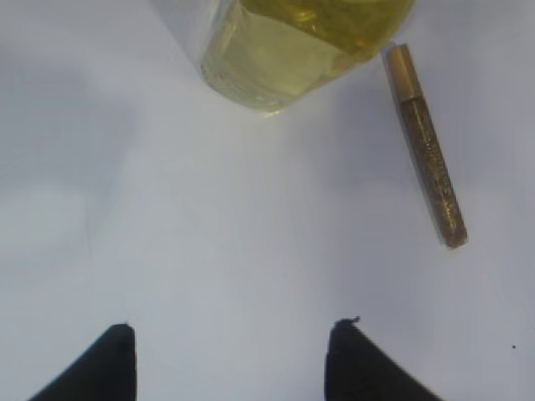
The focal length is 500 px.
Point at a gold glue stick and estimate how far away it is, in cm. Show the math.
Location: (415, 113)
Edge pixels: (394, 48), (456, 247)
Apparent span = √((456 − 394)² + (247 − 48)²) = 208 px
Real span ≈ 12.9 cm
Depth = focal length × real span / apparent span = 500 × 12.9 / 208 = 31.0 cm
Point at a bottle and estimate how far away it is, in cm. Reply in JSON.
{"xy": [276, 50], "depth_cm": 19.1}
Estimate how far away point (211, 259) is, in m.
0.29
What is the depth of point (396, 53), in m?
0.30
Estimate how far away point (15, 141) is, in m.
0.27
